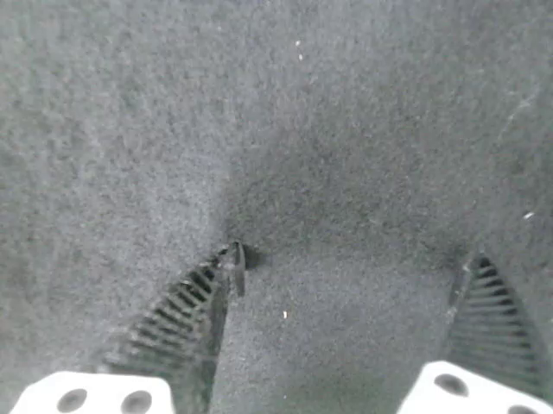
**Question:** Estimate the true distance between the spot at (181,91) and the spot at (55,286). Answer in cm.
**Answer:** 7.4

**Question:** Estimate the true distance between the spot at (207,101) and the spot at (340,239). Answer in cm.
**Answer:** 5.6

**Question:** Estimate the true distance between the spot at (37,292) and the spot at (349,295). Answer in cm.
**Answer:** 9.9

